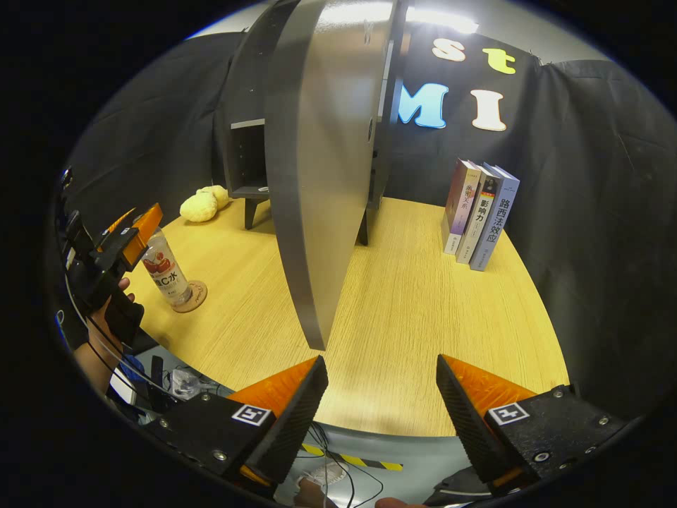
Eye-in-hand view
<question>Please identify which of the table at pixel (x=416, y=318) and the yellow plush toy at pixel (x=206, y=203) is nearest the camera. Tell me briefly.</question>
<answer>The table.</answer>
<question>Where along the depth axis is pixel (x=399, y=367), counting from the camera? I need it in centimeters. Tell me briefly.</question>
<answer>Roughly 26.5 centimeters from the viewpoint.</answer>
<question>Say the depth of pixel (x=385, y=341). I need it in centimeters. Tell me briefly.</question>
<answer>That's 30.6 centimeters.</answer>
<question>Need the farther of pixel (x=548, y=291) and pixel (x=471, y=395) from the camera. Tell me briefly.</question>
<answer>The more distant is pixel (x=548, y=291).</answer>
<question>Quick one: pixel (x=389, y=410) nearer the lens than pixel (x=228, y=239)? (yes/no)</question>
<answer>Yes.</answer>
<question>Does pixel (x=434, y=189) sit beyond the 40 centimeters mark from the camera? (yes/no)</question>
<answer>Yes.</answer>
